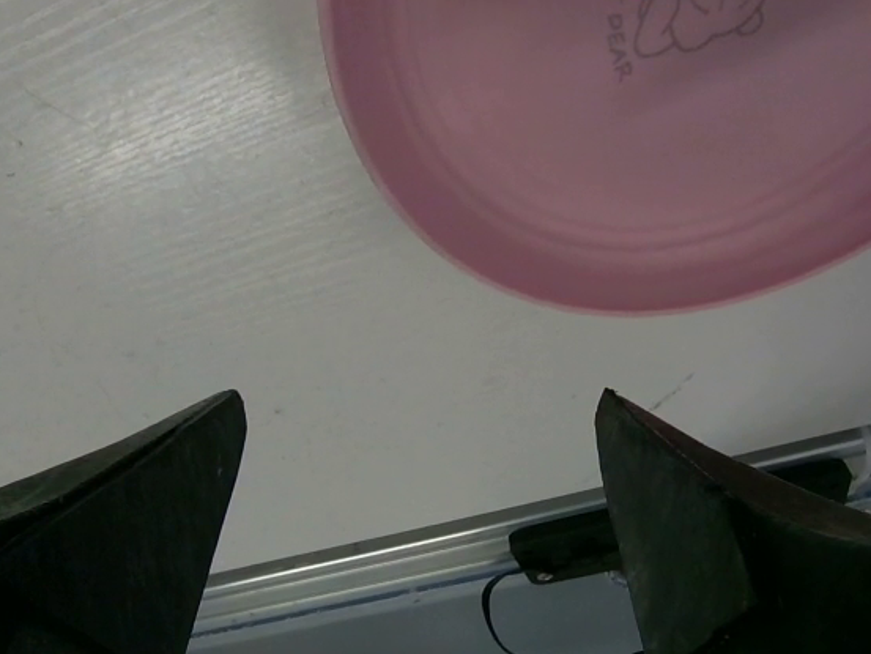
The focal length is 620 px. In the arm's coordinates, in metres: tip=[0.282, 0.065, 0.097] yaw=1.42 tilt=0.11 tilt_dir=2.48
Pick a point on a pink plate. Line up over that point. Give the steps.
Pink plate: at (618, 134)
Spot straight below the gripper: (412, 208)
Error right in the image: about 0.066 m
Error up in the image: about 0.026 m
Image right, in the arm's axes = (cos(yaw), sin(yaw)) = (cos(1.42), sin(1.42)) = (0.150, 0.989)
Image up, in the arm's axes = (-sin(yaw), cos(yaw)) = (-0.989, 0.150)
Move = error right * image right + error up * image up = 0.066 * (0.150, 0.989) + 0.026 * (-0.989, 0.150) = (-0.016, 0.069) m
New position = tip + move = (0.282, 0.065) + (-0.016, 0.069) = (0.266, 0.134) m
Distance to move = sqrt((-0.016)^2 + 0.069^2) = 0.071 m
Already lined up (within 0.02 m)? 0.071 >= 0.02, so no
